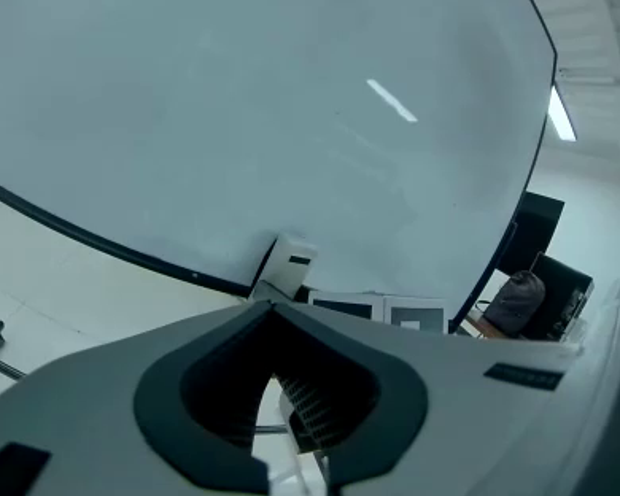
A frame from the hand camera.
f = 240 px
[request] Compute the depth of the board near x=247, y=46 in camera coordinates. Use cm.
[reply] Roughly 19.2 cm.
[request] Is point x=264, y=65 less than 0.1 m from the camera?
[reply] No.
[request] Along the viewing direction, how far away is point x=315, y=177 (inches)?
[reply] Roughly 11.8 in.
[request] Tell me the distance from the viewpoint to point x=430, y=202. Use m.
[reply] Roughly 0.409 m.
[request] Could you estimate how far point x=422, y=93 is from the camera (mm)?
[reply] Roughly 300 mm.
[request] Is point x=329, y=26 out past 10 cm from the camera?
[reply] Yes.
